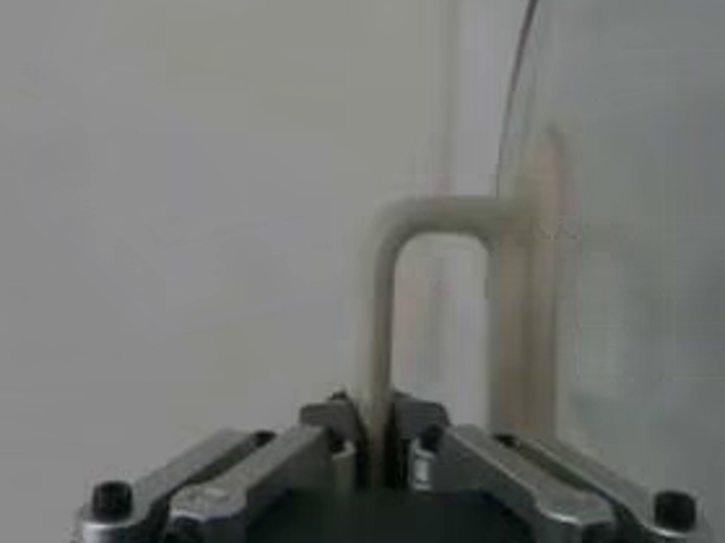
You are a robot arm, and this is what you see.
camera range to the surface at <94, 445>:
23.3 in
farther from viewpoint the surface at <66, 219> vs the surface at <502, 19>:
the surface at <66, 219>
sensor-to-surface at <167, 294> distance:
22.6 in
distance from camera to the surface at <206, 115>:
21.8 in
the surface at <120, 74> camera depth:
21.5 in
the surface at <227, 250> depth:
22.5 in
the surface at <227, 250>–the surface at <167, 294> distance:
2.0 in
